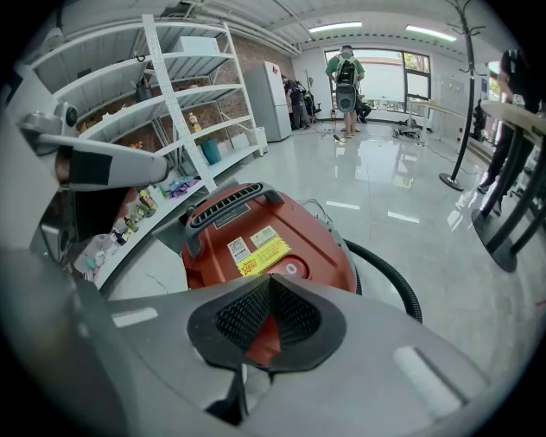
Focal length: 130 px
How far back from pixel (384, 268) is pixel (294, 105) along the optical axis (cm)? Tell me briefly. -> 230.2 centimetres.
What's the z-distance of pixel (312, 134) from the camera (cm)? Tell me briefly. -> 234.9 centimetres from the camera.
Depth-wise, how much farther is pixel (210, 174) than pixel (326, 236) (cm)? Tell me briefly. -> Around 102.7 centimetres deeper.
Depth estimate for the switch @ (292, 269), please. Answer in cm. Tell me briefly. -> I'd estimate 13.1 centimetres.
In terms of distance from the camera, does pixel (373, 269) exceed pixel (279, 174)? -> No.
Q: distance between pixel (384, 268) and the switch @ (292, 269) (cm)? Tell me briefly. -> About 38.8 centimetres, straight-line.
